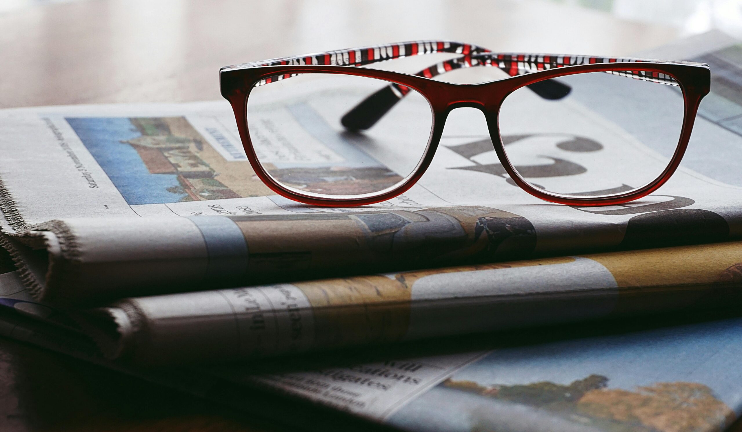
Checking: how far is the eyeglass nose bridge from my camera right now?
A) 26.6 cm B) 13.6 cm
A
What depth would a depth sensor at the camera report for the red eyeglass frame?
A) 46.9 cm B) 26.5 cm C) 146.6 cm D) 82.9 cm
B
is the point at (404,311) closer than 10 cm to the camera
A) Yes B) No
B
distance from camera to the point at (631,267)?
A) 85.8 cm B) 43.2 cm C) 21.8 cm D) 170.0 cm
C
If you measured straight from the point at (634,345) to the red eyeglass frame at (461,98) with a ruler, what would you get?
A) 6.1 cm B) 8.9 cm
B
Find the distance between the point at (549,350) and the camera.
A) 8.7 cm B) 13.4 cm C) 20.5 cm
C
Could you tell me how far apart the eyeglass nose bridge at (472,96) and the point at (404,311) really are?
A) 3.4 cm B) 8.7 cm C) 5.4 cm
B
